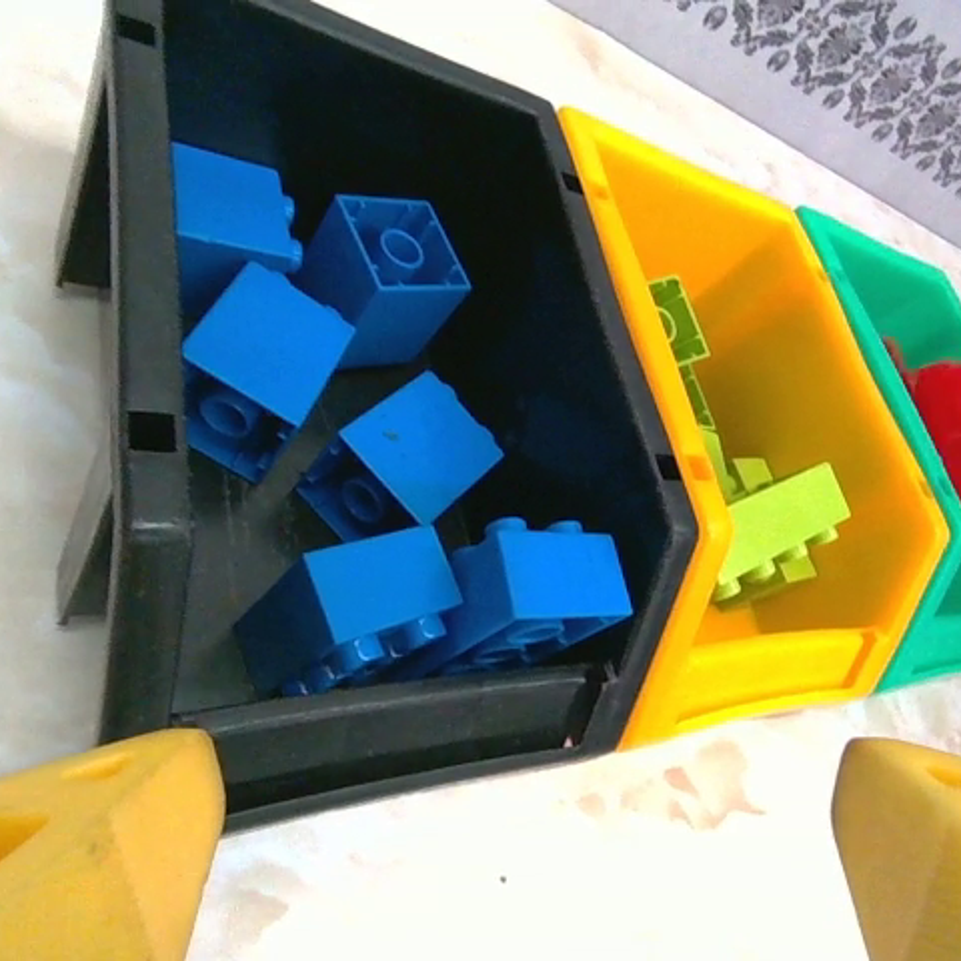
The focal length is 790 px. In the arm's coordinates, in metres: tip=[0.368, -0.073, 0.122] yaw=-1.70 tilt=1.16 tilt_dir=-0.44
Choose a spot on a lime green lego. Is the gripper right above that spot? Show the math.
Lime green lego: pixel (789, 515)
Spot straight below the gripper: (238, 882)
Offset right in the picture ≈ 0.121 m
Offset up in the picture ≈ 0.102 m
Picture right, in the arm's axes = (cos(yaw), sin(yaw)) = (cos(-1.70), sin(-1.70)) = (-0.129, -0.992)
Picture up, in the arm's axes = (-sin(yaw), cos(yaw)) = (0.992, -0.129)
Move = offset right × picture right + offset up × picture up = 0.121 × (-0.129, -0.992) + 0.102 × (0.992, -0.129) = (0.086, -0.133) m
New position = tip + move = (0.368, -0.073) + (0.086, -0.133) = (0.454, -0.206) m
Length of the move = √(0.086² + (-0.133)²) = 0.158 m
Lined up (within 0.02 m)? 0.158 ≥ 0.02, so no
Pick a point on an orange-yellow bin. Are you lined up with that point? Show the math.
Orange-yellow bin: pixel (795, 399)
Spot straight below the gripper: (238, 882)
Offset right in the picture ≈ 0.149 m
Offset up in the picture ≈ 0.166 m
Picture right, in the arm's axes = (cos(yaw), sin(yaw)) = (cos(-1.70), sin(-1.70)) = (-0.129, -0.992)
Picture up, in the arm's axes = (-sin(yaw), cos(yaw)) = (0.992, -0.129)
Move = offset right × picture right + offset up × picture up = 0.149 × (-0.129, -0.992) + 0.166 × (0.992, -0.129) = (0.145, -0.169) m
New position = tip + move = (0.368, -0.073) + (0.145, -0.169) = (0.513, -0.242) m
Length of the move = √(0.145² + (-0.169)²) = 0.223 m
Lined up (within 0.02 m)? 0.223 ≥ 0.02, so no
